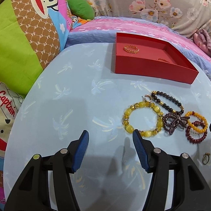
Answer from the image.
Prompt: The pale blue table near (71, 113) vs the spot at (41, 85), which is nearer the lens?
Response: pale blue table near (71, 113)

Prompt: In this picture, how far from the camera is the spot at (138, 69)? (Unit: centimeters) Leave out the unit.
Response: 21.0

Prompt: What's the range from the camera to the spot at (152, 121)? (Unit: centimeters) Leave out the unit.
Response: 15.6

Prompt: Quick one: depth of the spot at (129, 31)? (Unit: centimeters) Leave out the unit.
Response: 40.7

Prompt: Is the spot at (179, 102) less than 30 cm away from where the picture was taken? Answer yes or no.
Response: yes

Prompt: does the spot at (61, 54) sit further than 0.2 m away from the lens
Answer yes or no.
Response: yes

